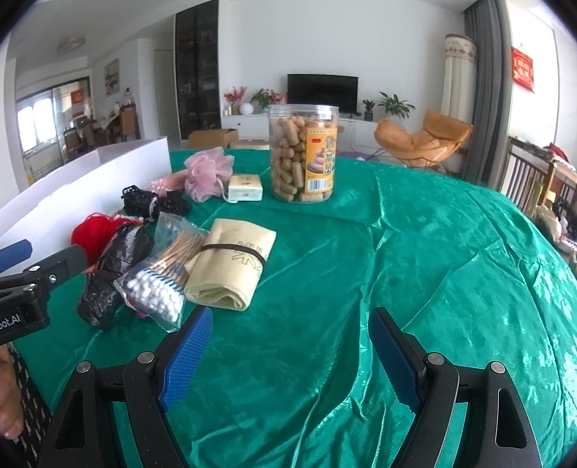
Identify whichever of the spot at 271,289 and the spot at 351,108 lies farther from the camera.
the spot at 351,108
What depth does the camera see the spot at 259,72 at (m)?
2.650 m
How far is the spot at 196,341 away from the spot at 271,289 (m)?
0.135 m
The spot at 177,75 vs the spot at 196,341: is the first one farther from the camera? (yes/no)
yes
